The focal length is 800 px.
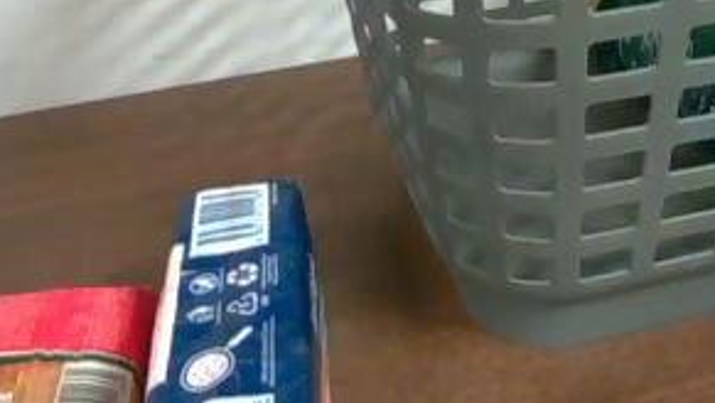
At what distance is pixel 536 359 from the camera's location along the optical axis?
1.113 feet

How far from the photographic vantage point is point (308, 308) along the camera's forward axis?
0.283 metres

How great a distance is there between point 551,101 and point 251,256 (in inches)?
4.84

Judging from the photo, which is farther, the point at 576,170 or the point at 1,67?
the point at 1,67

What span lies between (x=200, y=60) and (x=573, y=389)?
392 mm

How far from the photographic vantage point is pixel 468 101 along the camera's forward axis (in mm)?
264

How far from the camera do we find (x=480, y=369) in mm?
338

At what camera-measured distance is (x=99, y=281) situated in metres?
0.422

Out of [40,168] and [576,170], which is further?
[40,168]

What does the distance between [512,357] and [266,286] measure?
119 mm

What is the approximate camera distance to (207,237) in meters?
0.314

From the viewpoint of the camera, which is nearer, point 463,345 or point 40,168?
point 463,345

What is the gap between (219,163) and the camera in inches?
20.05

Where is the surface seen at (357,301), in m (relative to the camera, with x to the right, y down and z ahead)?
(0.001, 0.047, 0.385)

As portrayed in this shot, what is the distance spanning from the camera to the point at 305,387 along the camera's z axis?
0.813 feet

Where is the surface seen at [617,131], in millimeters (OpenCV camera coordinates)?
(88, -24, 265)

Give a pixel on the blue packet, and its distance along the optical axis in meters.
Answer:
(227, 391), 0.246 meters

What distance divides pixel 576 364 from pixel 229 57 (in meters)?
0.375
